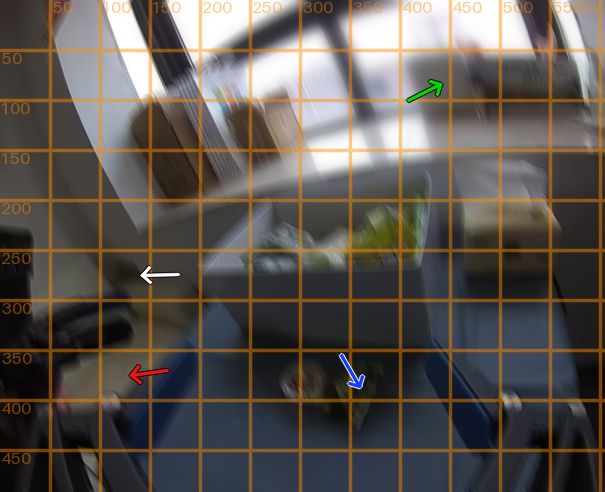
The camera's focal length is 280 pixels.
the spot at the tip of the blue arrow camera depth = 22.6 centimetres.
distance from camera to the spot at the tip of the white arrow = 112.2 centimetres.
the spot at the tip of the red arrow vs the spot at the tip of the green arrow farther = The spot at the tip of the red arrow.
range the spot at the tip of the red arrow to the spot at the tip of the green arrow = 137.6 centimetres.
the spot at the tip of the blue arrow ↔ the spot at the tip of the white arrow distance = 120.0 centimetres.
